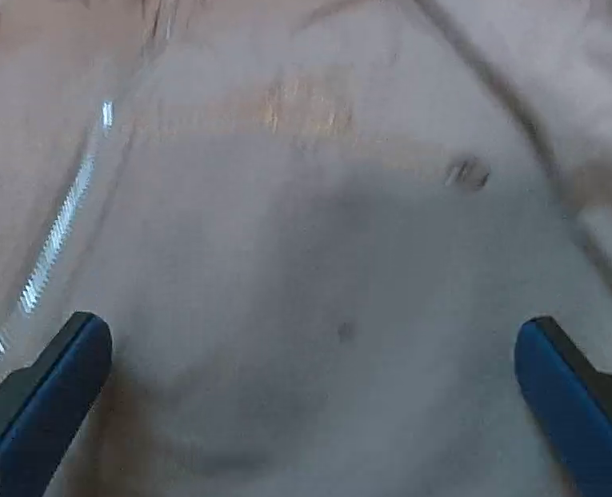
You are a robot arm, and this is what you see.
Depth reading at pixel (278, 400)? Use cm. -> 12.0 cm.
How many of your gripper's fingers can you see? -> Two fingers
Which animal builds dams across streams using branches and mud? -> The beaver builds dams out of branches and mud.
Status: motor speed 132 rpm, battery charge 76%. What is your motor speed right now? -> My motor speed is 132 rpm.
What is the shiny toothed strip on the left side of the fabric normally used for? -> It is a zipper, normally used to open and close a piece of clothing or a bag.
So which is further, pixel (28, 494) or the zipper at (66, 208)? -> The zipper at (66, 208).
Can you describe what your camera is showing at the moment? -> I see a close view of pale grey-beige fabric that looks like part of a garment, with soft folds and shadows across it. A shiny strip of zipper teeth runs along the left, a small round button-like piece sits at the upper right, and a dark line curves down the right side. The blue and black tips of my gripper reach in from the lower edges.
